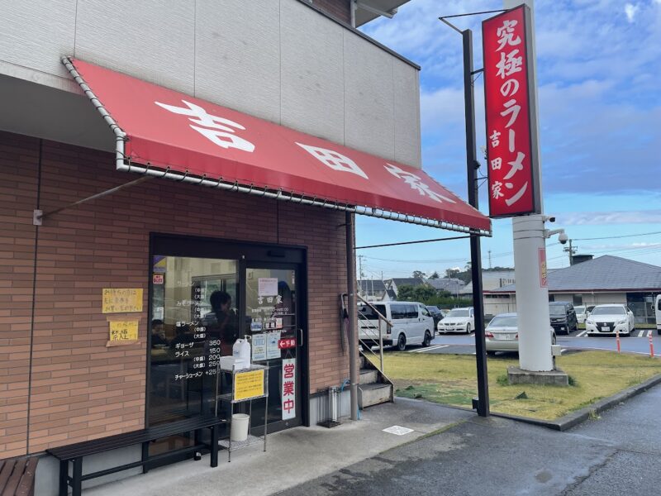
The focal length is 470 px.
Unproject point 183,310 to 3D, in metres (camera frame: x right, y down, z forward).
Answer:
(-1.69, 0.71, 5.40)

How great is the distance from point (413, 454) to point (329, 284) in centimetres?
263

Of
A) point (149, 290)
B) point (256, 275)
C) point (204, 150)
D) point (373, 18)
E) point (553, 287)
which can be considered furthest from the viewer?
point (553, 287)

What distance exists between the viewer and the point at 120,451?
4.67 m

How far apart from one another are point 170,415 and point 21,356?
5.59ft

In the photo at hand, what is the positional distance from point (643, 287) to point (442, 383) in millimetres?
29034

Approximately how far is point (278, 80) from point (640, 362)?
13354 mm

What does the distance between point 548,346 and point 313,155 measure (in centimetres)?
716

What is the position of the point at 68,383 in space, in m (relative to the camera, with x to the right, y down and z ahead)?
(-2.41, 1.25, 4.36)

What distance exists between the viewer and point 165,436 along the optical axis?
4.68 meters

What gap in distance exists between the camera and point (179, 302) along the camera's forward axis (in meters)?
5.38

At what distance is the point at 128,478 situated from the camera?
15.4 feet

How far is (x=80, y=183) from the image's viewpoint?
4.60 metres

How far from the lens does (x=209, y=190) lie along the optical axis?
573cm

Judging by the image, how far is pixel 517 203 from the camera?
7.56 metres

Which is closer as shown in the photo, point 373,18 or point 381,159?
point 381,159

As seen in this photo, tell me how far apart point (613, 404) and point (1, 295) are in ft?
29.6

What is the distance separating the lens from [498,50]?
809cm

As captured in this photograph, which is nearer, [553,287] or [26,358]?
[26,358]

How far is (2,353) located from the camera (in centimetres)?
402

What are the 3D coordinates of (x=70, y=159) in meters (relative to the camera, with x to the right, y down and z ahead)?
(-2.51, -0.86, 4.55)

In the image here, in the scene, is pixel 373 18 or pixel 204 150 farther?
pixel 373 18

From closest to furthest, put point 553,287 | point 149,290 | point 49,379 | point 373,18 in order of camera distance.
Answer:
point 49,379
point 149,290
point 373,18
point 553,287
